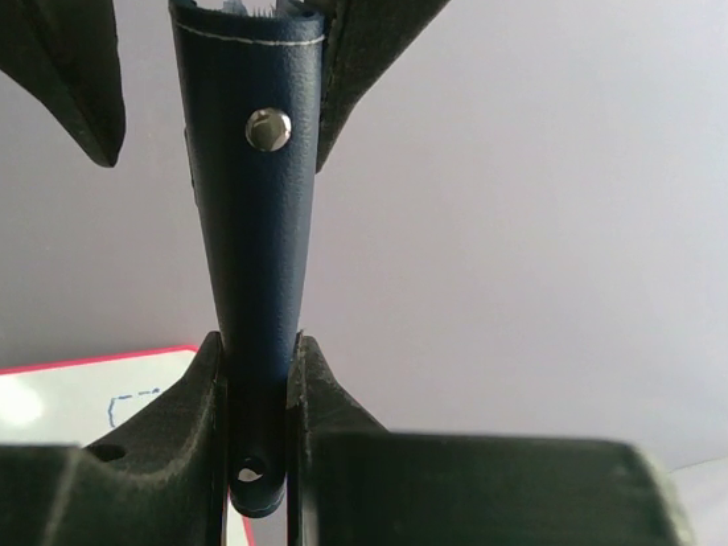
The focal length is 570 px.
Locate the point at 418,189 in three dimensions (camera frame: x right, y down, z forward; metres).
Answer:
(0.059, -0.095, 0.666)

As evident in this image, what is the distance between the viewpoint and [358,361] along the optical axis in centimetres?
72.1

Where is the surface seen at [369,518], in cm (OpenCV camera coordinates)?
(0.0, 1.3, 3.1)

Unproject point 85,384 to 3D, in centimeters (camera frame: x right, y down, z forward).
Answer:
(-30.0, 12.0, 58.3)

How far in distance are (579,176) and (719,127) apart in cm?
16.6

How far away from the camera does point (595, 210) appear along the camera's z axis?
2.335ft

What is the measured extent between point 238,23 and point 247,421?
0.200 feet

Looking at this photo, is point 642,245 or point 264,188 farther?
point 642,245

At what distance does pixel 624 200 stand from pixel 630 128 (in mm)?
82

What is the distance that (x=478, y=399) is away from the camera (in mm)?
767

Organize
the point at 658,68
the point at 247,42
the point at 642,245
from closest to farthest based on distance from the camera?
the point at 247,42, the point at 658,68, the point at 642,245

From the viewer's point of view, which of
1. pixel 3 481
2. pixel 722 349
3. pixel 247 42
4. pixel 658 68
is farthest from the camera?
pixel 722 349

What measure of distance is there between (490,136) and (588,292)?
236 mm

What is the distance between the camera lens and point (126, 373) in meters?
0.614

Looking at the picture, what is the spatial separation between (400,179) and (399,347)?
0.209 m

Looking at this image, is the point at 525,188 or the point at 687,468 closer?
the point at 525,188

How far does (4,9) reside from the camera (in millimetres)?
78

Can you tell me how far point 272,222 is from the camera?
9.3 centimetres

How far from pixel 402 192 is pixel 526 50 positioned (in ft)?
0.651

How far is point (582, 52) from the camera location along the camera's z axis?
2.137ft

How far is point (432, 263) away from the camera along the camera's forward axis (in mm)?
698

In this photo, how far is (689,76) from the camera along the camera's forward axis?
67.8 cm

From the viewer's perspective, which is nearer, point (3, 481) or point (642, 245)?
point (3, 481)
